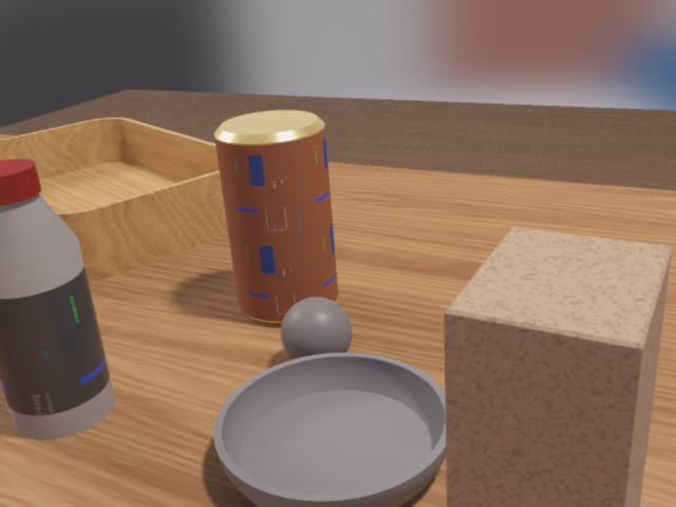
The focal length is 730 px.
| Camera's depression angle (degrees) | 24 |
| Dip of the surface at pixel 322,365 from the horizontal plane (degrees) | 81 |
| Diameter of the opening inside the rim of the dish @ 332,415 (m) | 0.10 |
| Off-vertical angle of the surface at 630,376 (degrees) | 0 |
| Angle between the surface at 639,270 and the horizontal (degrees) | 0 |
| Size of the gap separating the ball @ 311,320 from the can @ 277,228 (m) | 0.03 |
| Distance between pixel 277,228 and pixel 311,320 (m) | 0.07 |
